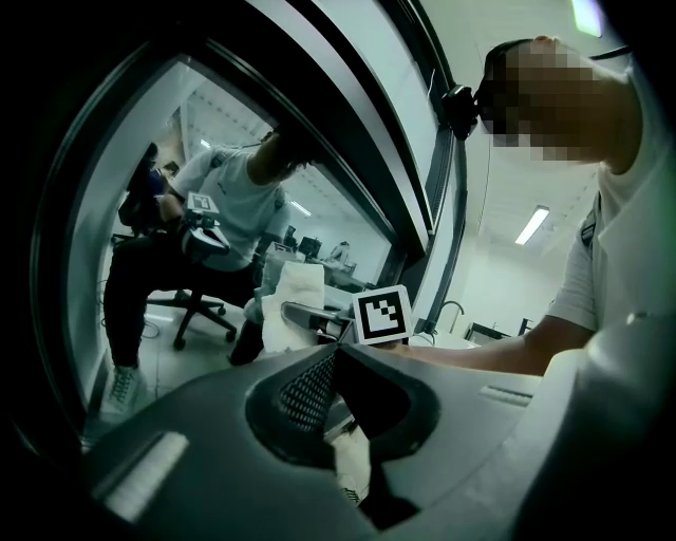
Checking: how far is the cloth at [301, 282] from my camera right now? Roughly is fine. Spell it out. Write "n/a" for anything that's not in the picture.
twenty-six centimetres
